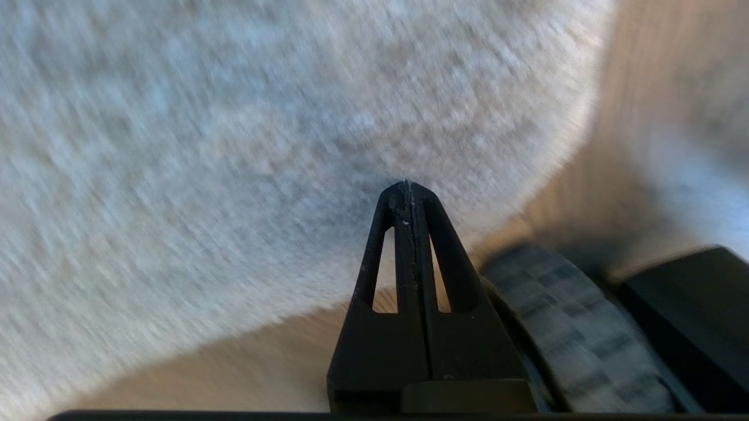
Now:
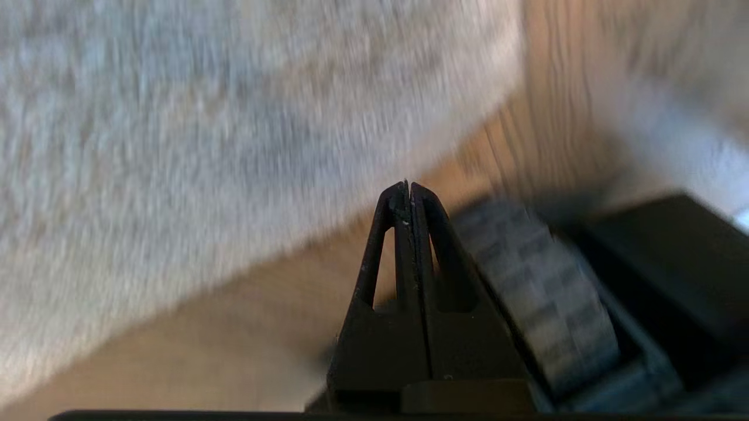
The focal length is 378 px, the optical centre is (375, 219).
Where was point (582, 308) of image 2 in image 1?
[640, 386]
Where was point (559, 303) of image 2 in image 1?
[616, 378]
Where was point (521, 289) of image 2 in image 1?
[575, 360]
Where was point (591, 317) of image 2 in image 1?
[649, 396]
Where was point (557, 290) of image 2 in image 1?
[614, 365]
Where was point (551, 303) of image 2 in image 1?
[607, 378]
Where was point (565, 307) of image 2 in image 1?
[622, 383]
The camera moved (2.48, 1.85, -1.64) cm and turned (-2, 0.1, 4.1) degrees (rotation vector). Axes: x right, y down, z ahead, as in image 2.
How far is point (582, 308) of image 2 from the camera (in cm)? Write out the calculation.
Same point in image 1: (640, 386)
Lens distortion: small
With the camera's turn undone = (640, 386) rotated by (2, -0.1, -4.1) degrees = (646, 351)
Parallax in x = 646 - 582 = 64 px
Pixels from centre = 646 - 375 = 271 px
Depth = (focal length · move right - pixels from centre · move ahead) / parallax = (378 · 2.48 - 271 · (-1.64)) / 64 = (937.44 - (-444.44)) / 64 = 1381.88 / 64 = 21.6 cm
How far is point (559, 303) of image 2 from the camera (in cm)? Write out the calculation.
Same point in image 1: (616, 378)
Lens distortion: small
With the camera's turn undone = (616, 378) rotated by (2, -0.1, -4.1) degrees = (622, 345)
Parallax in x = 622 - 559 = 63 px
Pixels from centre = 622 - 375 = 247 px
Depth = (focal length · move right - pixels from centre · move ahead) / parallax = (378 · 2.48 - 247 · (-1.64)) / 63 = (937.44 - (-405.08)) / 63 = 1342.52 / 63 = 21.3 cm
